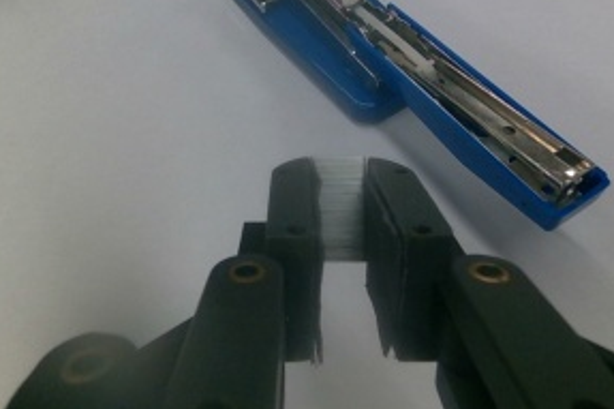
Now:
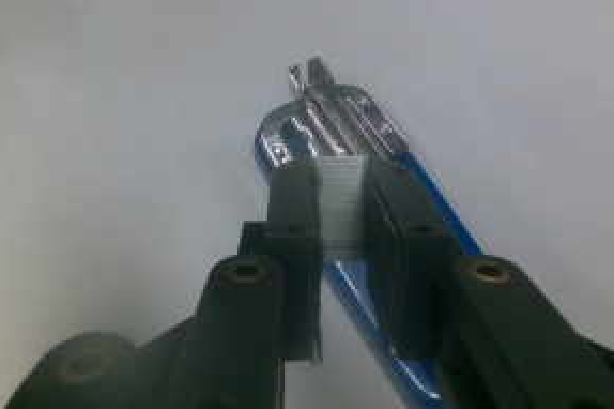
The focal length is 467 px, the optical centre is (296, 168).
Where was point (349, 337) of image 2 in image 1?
[312, 95]
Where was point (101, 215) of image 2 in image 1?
[115, 48]
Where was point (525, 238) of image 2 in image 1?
[440, 25]
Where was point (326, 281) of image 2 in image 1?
[293, 65]
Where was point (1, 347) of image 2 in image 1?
[49, 134]
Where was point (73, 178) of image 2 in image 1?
[90, 29]
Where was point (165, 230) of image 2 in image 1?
[167, 51]
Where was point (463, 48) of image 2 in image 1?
out of view
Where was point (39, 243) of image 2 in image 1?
[68, 70]
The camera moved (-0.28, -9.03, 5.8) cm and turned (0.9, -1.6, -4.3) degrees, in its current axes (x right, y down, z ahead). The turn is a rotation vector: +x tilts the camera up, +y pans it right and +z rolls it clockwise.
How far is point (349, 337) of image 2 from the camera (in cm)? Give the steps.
In image 1: (312, 95)
Lens distortion: small
With the camera's turn undone = (312, 95) rotated by (-0.9, 1.6, 4.3) degrees = (330, 104)
Shift in y = 104 - 337 = -233 px
Pixels from centre = 104 - 168 = -64 px
Depth = (focal length * move down - pixels from centre * move ahead) / shift = (467 * (-9.03) - (-64) * 5.8) / (-233) = (-4217.01 - (-371.2)) / (-233) = -3845.81 / (-233) = 16.5 cm
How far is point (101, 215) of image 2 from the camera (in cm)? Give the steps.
In image 1: (115, 48)
Lens distortion: small
With the camera's turn undone = (115, 48) rotated by (-0.9, 1.6, 4.3) degrees = (140, 44)
Shift in y = 44 - 215 = -171 px
Pixels from centre = 44 - 168 = -124 px
Depth = (focal length * move down - pixels from centre * move ahead) / shift = (467 * (-9.03) - (-124) * 5.8) / (-171) = (-4217.01 - (-719.2)) / (-171) = -3497.81 / (-171) = 20.5 cm
